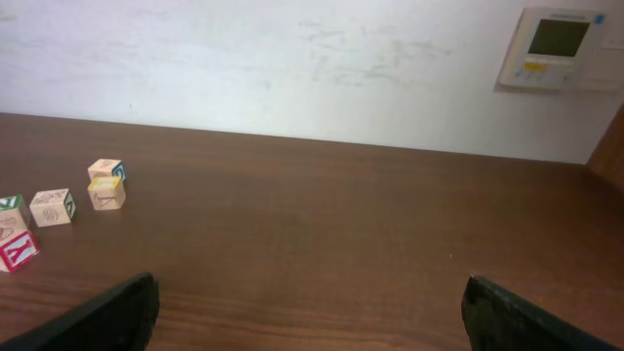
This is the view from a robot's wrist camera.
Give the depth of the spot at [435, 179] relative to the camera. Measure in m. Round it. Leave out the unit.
0.53
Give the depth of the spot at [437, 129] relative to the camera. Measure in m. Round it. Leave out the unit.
0.62
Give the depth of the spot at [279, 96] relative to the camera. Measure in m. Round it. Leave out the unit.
0.60
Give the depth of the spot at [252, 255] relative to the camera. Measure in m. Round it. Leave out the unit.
0.34
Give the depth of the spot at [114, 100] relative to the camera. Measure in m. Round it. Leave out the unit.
0.62
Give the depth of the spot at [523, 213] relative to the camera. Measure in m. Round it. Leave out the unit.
0.46
